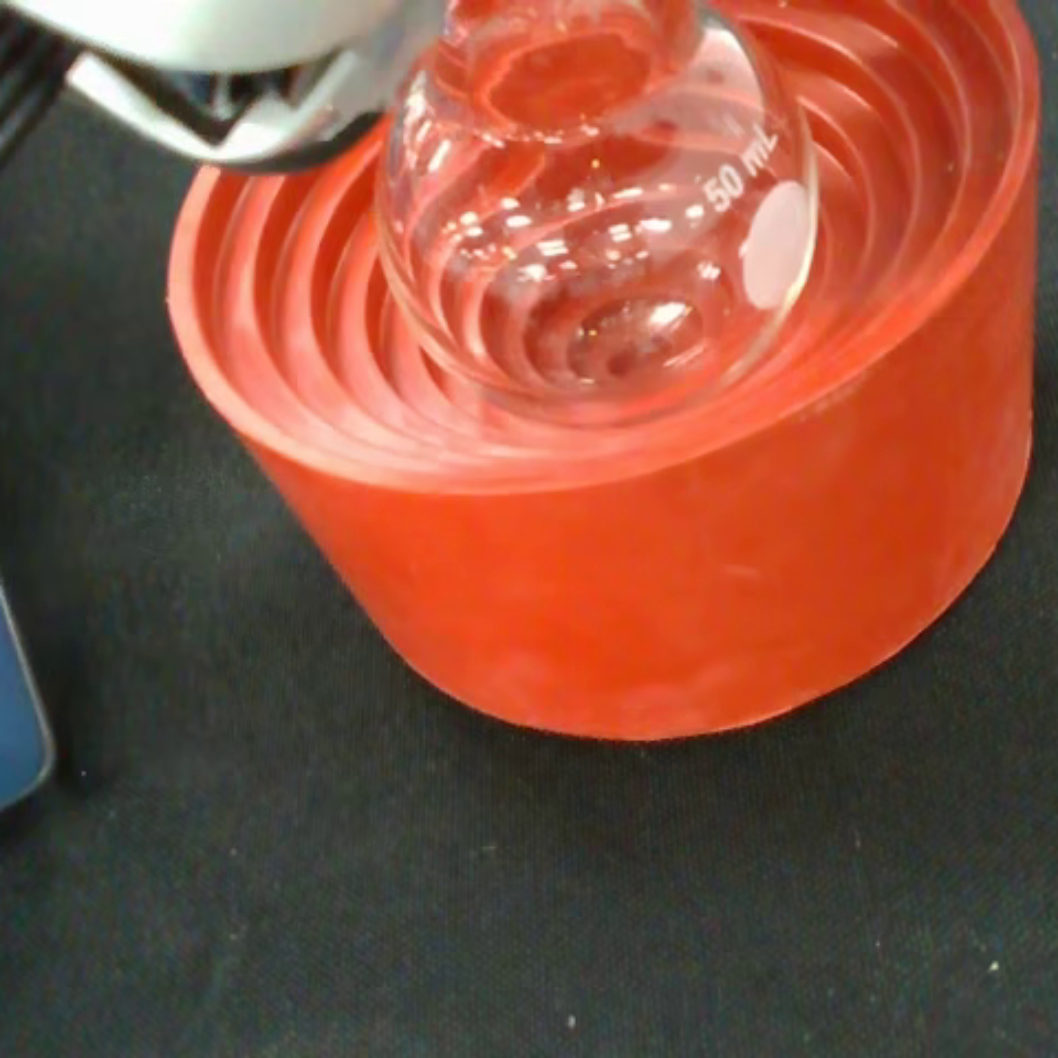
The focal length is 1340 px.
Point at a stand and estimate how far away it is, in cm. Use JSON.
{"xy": [686, 574], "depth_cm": 13.2}
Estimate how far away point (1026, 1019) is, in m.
0.134
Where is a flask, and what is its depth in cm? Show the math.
Position in the image: (598, 245)
Edge pixels: (380, 213), (816, 213)
Apparent span = 816 − 380 = 436 px
Real span ≈ 4.7 cm
Depth = focal length × real span / apparent span = 1340 × 4.7 / 436 = 14.4 cm
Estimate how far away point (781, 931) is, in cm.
14.4
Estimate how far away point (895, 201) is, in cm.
14.4
